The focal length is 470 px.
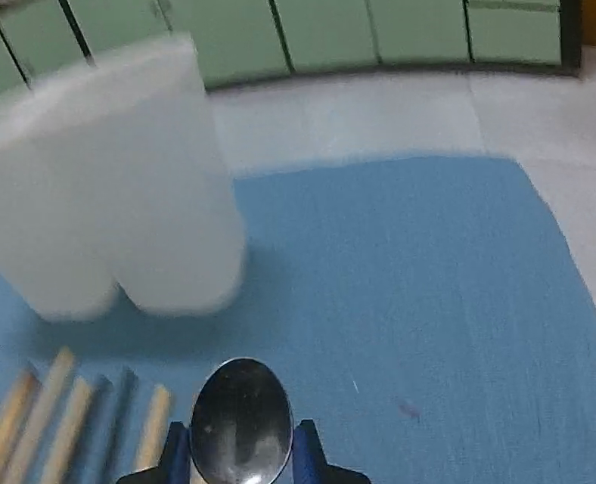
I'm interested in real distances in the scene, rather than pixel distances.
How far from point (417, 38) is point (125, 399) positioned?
1.80 metres

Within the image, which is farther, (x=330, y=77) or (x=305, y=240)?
(x=330, y=77)

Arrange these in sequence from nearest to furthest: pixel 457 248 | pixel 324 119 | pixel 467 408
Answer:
pixel 467 408 → pixel 457 248 → pixel 324 119

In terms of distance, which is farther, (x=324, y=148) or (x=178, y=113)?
(x=324, y=148)

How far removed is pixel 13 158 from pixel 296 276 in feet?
0.50

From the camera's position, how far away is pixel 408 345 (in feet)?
0.65

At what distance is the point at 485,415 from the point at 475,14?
1.77m

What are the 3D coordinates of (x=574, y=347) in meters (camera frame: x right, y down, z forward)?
(0.126, 0.041, 0.179)

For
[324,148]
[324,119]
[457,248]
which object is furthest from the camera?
[324,119]

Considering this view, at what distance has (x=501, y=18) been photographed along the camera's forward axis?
150.6cm

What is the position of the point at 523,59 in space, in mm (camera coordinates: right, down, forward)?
(896, -745, 1587)

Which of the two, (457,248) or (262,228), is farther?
(262,228)

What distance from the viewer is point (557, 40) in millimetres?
1485

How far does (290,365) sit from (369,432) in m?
0.05

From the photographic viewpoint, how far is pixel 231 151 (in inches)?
60.19

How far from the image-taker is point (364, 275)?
238mm

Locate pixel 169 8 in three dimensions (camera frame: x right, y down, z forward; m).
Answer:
(-0.509, -1.025, 1.769)

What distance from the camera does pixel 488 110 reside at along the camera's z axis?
1433 mm

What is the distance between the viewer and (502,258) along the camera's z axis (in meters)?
0.23

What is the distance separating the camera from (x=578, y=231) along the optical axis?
0.94m

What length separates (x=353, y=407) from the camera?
18.1cm

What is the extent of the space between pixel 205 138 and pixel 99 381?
0.436 feet

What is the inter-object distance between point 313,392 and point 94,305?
0.14 meters
